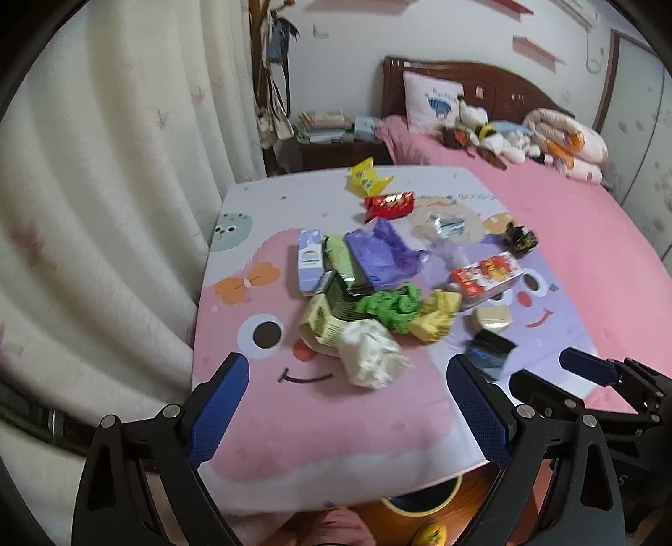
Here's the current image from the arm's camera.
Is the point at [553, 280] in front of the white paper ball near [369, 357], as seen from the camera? no
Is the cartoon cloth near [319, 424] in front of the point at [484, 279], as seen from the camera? yes
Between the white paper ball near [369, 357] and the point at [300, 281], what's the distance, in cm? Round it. ~17 cm
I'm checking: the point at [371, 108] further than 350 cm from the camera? no
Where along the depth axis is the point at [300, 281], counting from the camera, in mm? ~398 mm
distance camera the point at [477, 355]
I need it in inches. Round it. ~12 in
